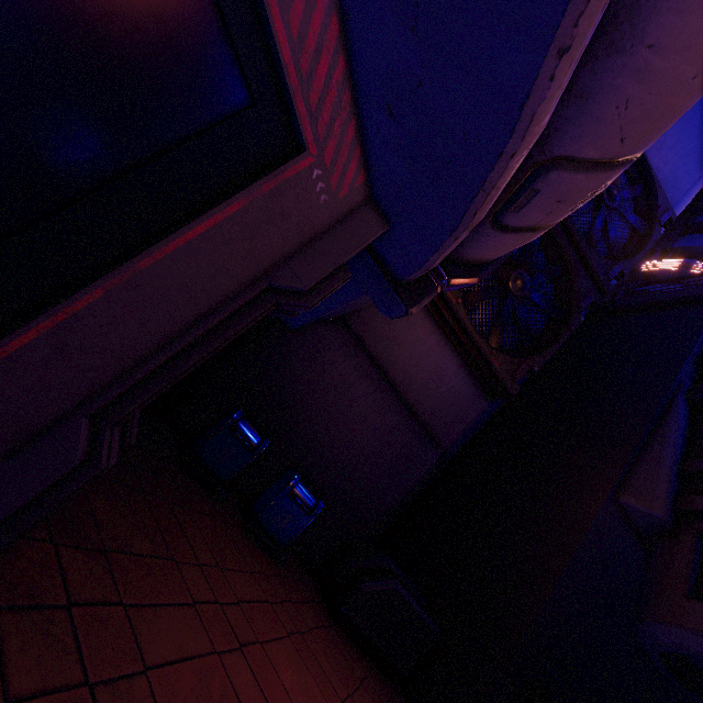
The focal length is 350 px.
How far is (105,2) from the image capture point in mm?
1213

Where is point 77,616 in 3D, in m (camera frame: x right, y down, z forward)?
(-1.59, 1.54, 2.04)

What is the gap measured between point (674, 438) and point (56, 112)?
10976mm

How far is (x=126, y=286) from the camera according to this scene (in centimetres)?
163

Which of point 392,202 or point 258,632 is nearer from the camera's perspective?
point 392,202

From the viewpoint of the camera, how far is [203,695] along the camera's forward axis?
2420 millimetres

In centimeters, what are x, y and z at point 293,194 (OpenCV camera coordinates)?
(-32, -87, 196)

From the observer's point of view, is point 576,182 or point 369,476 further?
point 369,476

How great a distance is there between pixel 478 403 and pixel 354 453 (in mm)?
3604

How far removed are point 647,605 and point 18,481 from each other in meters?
9.33

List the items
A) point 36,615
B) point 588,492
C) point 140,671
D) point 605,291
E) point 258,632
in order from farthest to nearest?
point 605,291 → point 588,492 → point 258,632 → point 140,671 → point 36,615

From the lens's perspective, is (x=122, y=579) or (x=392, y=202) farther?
(x=122, y=579)

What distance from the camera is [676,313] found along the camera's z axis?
10719 millimetres

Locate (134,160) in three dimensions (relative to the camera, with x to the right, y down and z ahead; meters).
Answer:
(-0.93, -0.81, 1.50)

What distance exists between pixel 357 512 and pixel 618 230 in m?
11.0

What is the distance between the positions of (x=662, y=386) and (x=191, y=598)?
10989mm

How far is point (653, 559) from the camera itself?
23.1ft

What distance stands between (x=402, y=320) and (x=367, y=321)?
0.92 metres

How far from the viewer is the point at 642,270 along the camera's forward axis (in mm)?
21141

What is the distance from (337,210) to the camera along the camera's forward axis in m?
2.22

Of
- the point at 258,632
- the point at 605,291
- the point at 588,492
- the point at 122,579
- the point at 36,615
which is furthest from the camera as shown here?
the point at 605,291

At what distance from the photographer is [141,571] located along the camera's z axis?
2.82m

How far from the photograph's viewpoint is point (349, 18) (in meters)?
1.59
